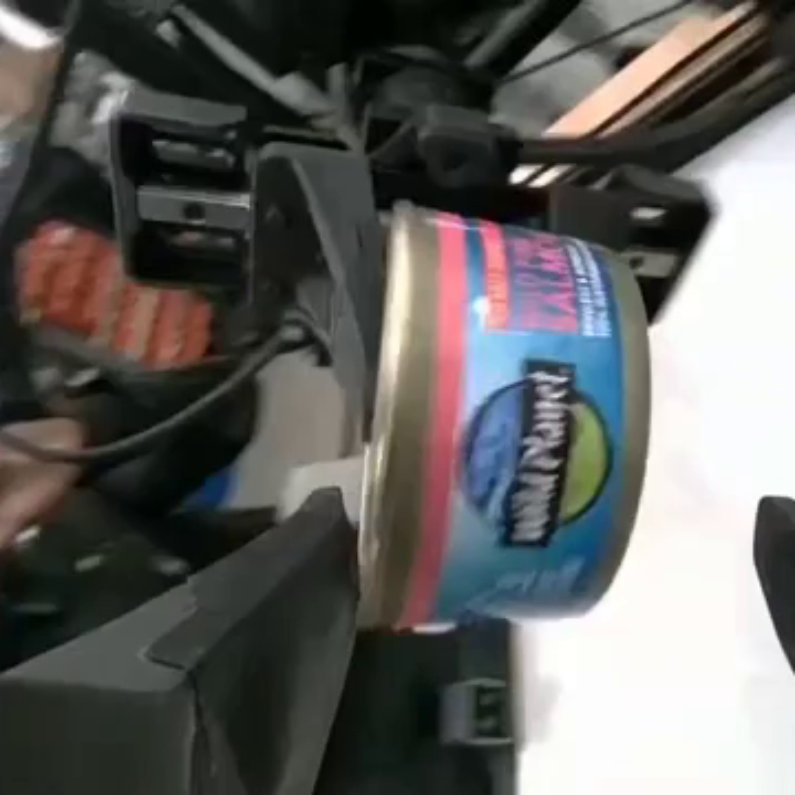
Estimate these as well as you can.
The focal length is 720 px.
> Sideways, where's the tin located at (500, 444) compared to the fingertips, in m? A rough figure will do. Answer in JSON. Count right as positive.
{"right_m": -0.01}
